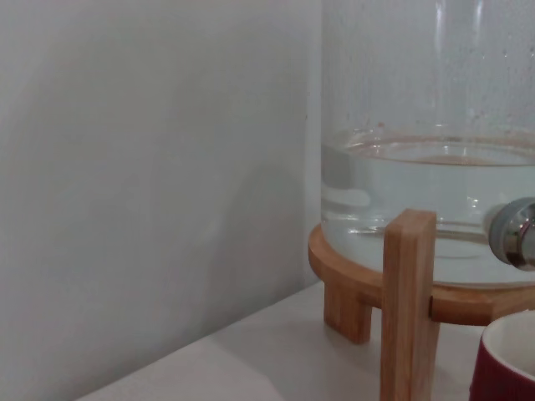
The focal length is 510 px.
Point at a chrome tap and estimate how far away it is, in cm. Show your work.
Location: (518, 235)
Endpoints: (510, 202), (510, 264)
Span in pixels = 264 - 202 = 62 px
Actual span ~ 2.7 cm
Distance = focal length * actual span / span in pixels = 510 * 2.7 / 62 = 22.2 cm
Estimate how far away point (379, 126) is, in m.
0.265
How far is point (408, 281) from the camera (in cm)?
21.2
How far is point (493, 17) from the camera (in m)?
0.240
